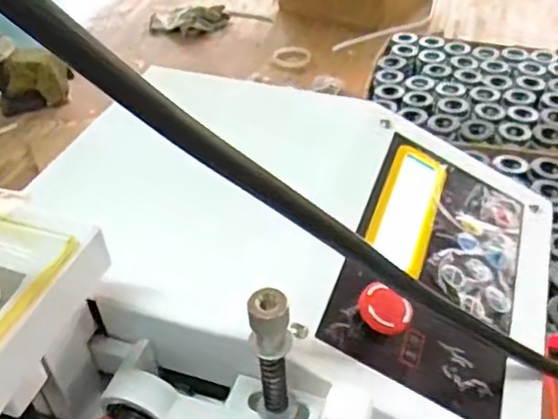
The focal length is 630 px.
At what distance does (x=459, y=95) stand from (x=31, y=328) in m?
0.87

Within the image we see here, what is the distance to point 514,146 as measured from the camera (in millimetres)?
865

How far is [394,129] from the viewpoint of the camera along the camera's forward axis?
36.3cm

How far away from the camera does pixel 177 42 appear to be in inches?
61.29

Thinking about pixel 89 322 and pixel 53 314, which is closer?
pixel 53 314

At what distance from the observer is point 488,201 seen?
1.164ft

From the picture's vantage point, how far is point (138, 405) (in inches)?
10.00

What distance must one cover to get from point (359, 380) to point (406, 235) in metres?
0.09

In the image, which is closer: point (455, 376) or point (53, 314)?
point (53, 314)

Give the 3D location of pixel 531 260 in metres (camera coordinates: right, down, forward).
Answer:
(0.136, 0.027, 0.335)

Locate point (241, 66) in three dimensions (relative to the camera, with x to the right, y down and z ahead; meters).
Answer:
(-0.086, -0.331, 1.458)

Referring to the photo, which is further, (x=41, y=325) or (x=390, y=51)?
(x=390, y=51)

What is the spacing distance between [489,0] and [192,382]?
1.65 meters

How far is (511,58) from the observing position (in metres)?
1.06

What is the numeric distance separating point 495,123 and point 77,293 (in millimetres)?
795

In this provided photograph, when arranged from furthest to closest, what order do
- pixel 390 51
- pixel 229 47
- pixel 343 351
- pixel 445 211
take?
pixel 229 47
pixel 390 51
pixel 445 211
pixel 343 351

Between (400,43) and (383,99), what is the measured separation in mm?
202

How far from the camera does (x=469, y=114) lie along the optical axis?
924 mm

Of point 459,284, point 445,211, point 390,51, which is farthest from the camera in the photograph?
point 390,51

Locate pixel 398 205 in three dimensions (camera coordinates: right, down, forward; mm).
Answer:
(63, -2, 329)

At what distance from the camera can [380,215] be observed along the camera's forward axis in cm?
32.1

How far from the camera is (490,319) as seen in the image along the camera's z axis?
30.1cm

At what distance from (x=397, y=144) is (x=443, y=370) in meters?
0.14
